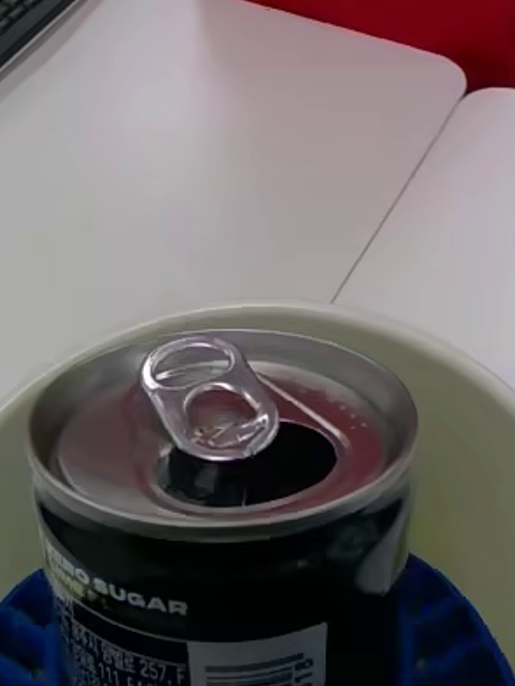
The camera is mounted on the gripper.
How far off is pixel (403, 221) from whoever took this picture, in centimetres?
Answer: 53.2 cm.
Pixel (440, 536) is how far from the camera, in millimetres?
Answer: 248 mm.
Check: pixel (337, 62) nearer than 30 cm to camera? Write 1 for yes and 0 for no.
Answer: 0
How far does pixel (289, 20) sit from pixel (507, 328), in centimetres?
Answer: 39.0 cm.
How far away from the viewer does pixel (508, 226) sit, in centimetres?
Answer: 52.0 cm.
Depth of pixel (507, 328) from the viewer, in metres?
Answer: 0.476 m.
